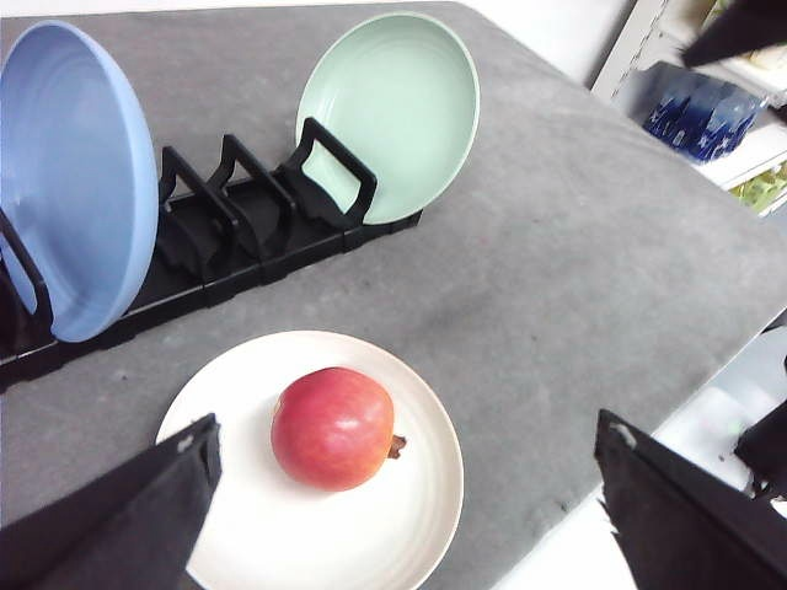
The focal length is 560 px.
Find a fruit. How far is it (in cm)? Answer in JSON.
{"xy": [332, 433], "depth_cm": 34.4}
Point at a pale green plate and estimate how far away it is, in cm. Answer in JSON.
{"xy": [391, 89], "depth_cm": 56.6}
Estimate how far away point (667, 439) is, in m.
0.50
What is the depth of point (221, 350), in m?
0.44
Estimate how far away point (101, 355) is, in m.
0.41
